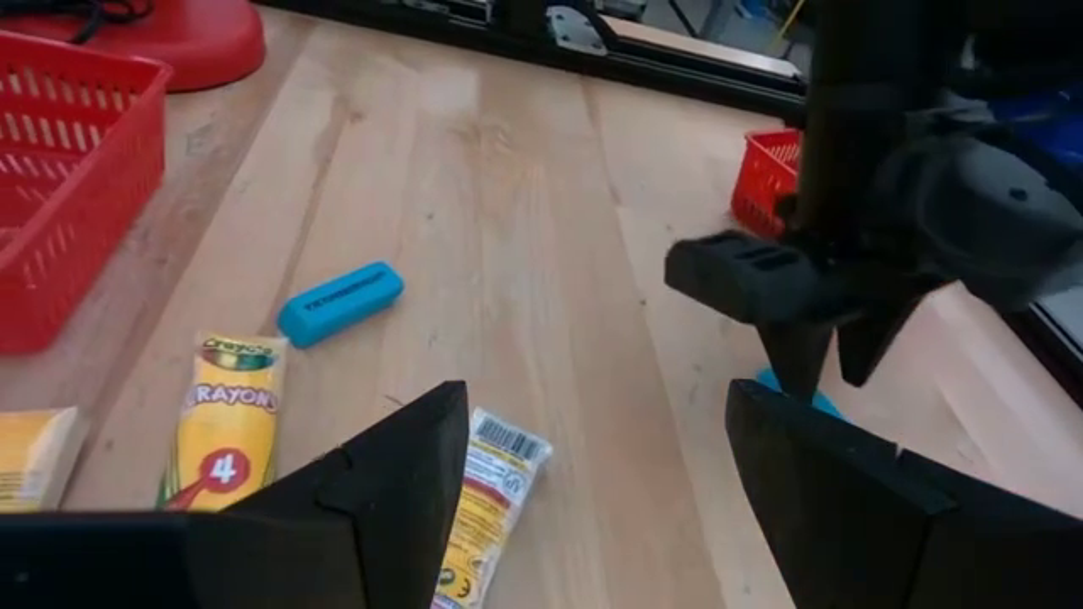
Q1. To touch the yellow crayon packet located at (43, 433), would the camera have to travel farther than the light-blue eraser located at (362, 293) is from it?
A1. no

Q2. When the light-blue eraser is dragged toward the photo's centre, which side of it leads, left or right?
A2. right

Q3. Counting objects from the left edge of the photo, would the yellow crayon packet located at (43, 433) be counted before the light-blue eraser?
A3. yes

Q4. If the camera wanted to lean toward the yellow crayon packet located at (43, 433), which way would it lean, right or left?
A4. left

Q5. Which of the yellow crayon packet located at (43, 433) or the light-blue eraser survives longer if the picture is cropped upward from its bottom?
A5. the light-blue eraser

